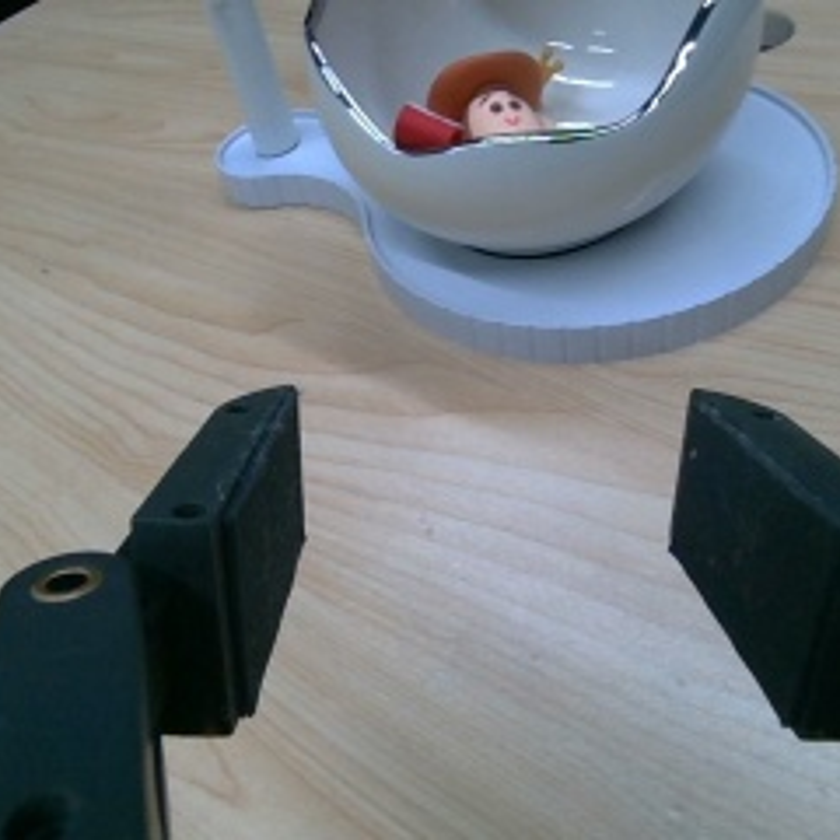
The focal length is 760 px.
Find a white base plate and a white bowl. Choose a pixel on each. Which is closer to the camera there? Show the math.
White base plate: pixel (624, 299), depth ~ 23.5 cm
White bowl: pixel (519, 194), depth ~ 20.9 cm
Comparison: 20.9 < 23.5
Closer to the camera: white bowl
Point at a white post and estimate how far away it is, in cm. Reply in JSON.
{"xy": [253, 57], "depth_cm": 30.9}
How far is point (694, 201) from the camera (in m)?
0.261
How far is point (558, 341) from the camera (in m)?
0.235
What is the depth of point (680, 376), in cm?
22.9
